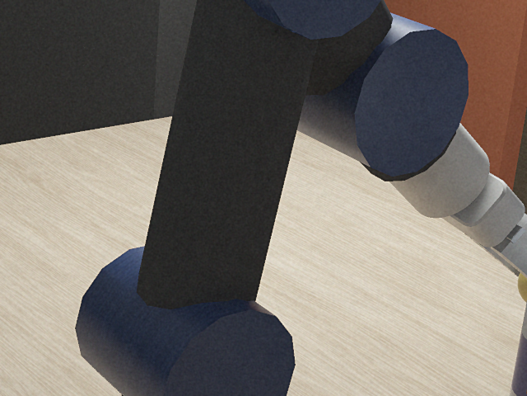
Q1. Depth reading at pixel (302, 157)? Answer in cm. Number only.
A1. 162

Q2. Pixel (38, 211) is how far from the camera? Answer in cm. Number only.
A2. 138

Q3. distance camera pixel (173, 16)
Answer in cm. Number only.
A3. 204

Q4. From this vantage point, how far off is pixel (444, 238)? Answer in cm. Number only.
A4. 141

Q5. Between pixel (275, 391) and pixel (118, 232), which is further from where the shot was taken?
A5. pixel (118, 232)

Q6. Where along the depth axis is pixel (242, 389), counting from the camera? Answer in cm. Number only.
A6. 79

